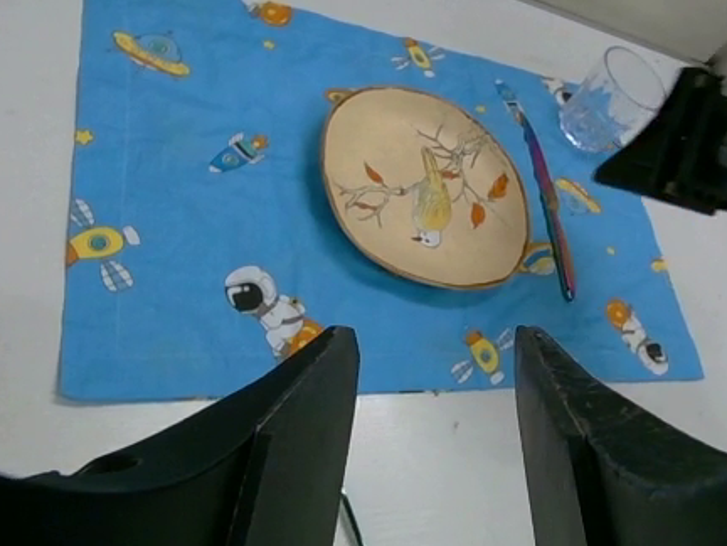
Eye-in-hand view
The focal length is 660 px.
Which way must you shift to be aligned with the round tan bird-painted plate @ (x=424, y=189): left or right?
left
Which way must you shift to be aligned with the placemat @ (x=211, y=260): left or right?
left
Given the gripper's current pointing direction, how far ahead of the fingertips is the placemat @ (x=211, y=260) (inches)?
7.9 in
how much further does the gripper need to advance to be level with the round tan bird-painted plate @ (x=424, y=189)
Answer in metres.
0.324 m
